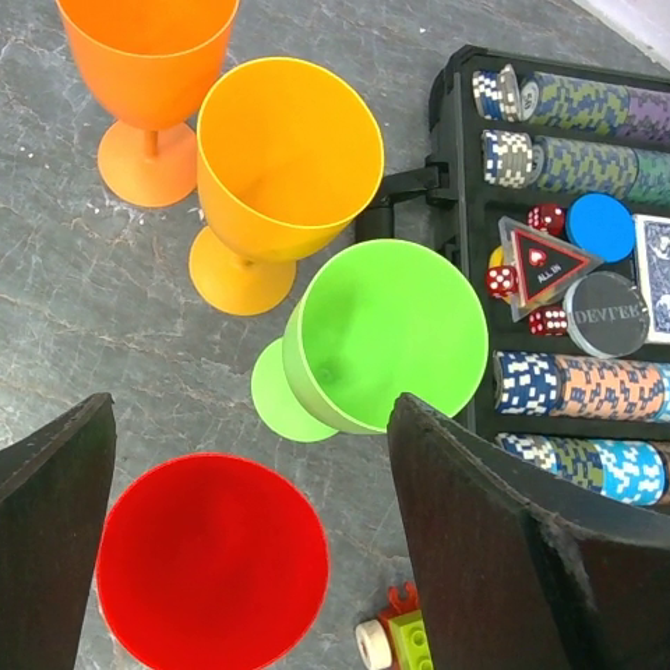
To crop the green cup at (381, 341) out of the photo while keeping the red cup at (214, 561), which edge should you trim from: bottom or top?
top
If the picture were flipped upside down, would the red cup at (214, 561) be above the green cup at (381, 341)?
yes
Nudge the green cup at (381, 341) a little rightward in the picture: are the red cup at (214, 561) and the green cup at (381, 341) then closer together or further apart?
further apart
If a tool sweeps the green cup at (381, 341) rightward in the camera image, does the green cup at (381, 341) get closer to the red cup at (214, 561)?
no
